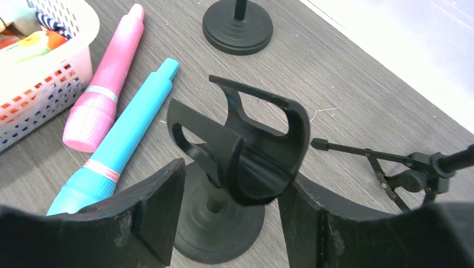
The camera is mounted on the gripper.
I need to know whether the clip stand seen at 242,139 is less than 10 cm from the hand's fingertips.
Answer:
yes
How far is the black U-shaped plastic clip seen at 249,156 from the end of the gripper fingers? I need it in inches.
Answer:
approximately 1.9 in
